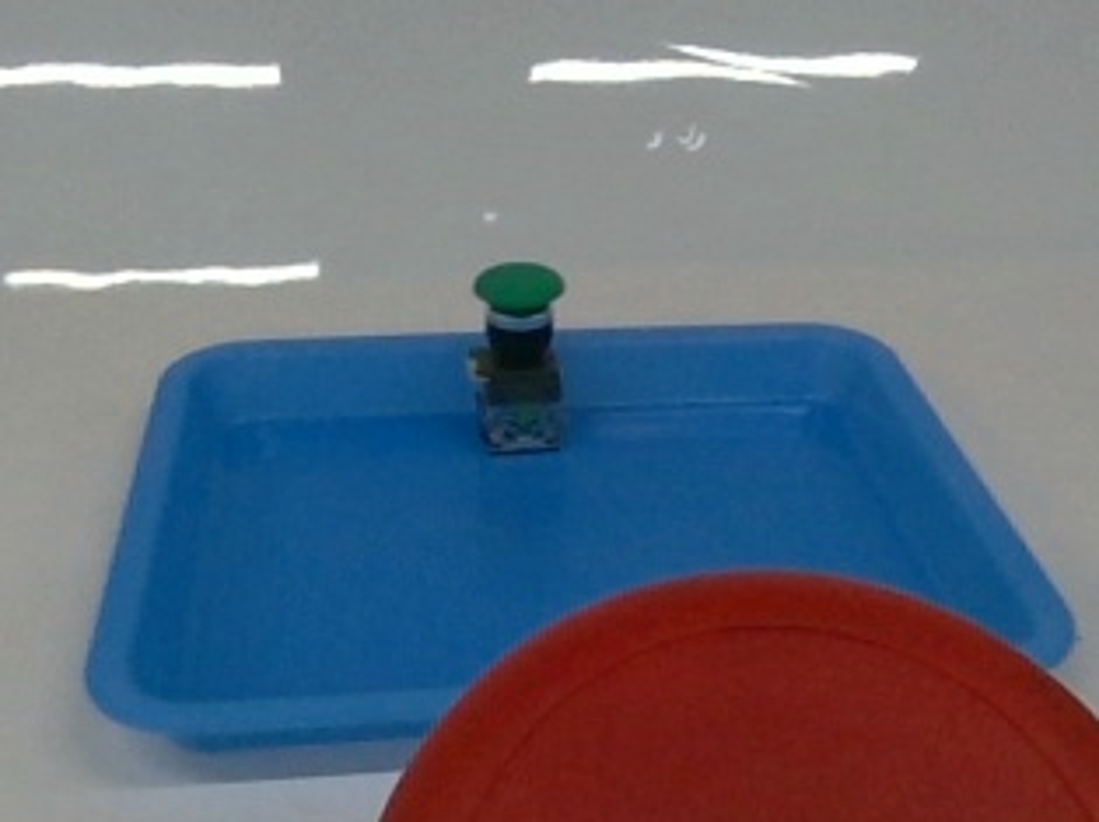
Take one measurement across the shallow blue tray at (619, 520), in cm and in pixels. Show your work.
True size ≈ 32.6 cm
Endpoints: (115, 552), (992, 498)
Apparent size = √((992 − 115)² + (552 − 498)²) = 879 px
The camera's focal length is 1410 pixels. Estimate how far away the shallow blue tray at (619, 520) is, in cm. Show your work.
Distance from the camera = focal length × true size / apparent size = 1410 × 32.6 / 879 = 52.3 cm
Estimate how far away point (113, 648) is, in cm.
44.9
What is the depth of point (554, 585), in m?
0.532
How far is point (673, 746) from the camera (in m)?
0.063
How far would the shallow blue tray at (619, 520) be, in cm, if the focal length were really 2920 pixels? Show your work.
Distance from the camera = focal length × true size / apparent size = 2920 × 32.6 / 879 = 108.3 cm
